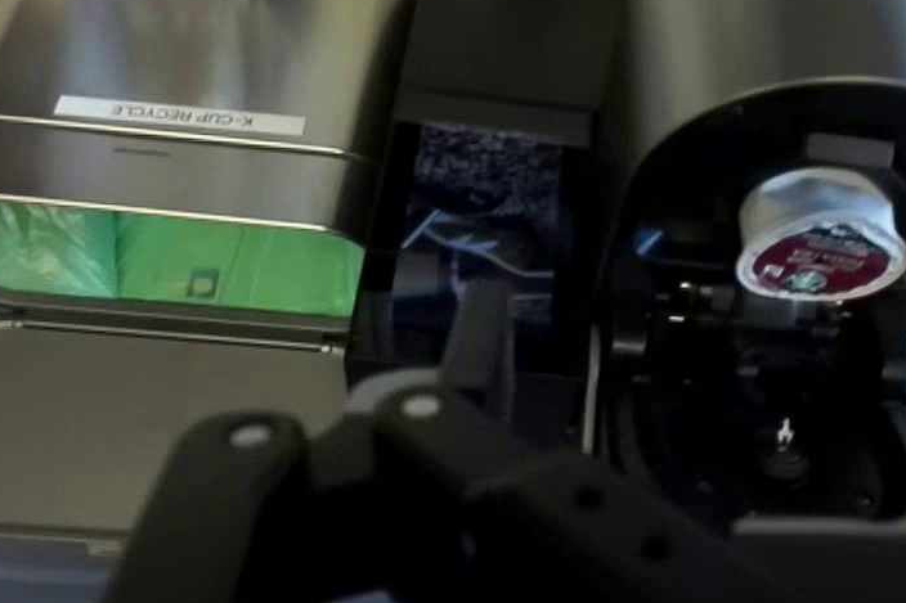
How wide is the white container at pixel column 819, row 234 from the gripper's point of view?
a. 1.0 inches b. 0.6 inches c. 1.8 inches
c
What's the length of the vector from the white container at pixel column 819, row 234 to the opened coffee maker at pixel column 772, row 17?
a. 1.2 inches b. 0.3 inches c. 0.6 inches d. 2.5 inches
d
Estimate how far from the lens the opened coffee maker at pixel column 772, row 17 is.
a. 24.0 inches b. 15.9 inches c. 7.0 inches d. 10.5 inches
d
